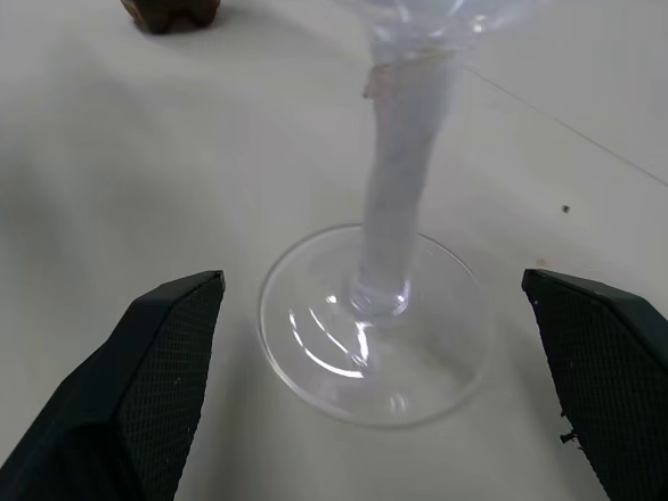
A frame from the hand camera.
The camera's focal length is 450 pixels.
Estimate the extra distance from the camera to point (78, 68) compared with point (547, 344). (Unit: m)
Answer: 0.145 m
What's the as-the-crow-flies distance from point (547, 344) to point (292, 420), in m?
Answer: 0.064 m
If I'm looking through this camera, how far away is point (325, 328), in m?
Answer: 0.135 m
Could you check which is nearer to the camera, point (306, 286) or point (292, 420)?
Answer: point (292, 420)
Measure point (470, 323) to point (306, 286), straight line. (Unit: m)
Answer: 0.051 m
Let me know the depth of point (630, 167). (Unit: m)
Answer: 0.200 m
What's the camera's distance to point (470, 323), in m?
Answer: 0.135 m
